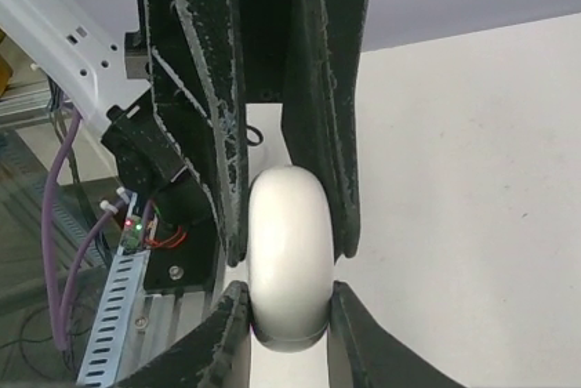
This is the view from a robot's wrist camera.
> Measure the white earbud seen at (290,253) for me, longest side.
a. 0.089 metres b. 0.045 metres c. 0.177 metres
b
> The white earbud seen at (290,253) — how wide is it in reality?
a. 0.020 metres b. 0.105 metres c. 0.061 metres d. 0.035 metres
a
